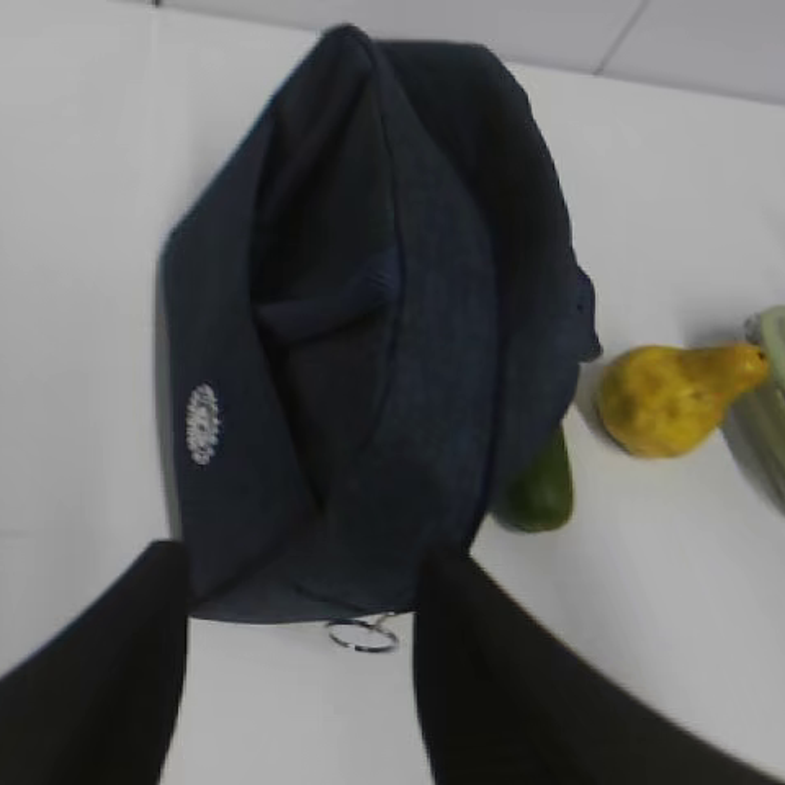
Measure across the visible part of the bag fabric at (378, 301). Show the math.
True size ≈ 21.2 cm
Edge pixels: (360, 34), (400, 610)
Size in the image = sqrt((400 - 360)^2 + (610 - 34)^2) = 577 px
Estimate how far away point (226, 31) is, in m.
0.605
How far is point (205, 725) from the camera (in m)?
0.330
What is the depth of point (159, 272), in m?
0.456
